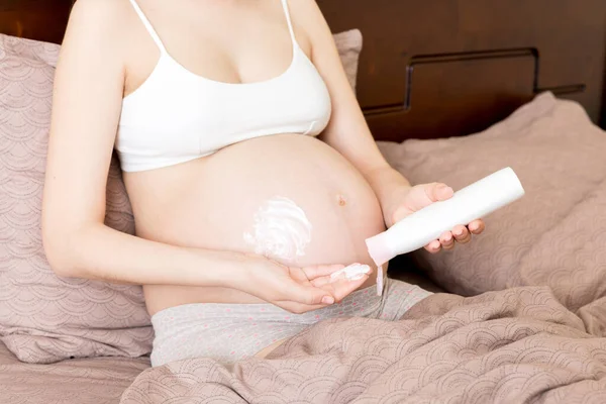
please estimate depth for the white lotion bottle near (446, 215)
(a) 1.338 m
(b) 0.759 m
a

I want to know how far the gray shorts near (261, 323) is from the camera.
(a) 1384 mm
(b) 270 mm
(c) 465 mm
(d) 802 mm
a

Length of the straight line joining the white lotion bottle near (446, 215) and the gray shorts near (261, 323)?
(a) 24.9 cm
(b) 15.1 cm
a

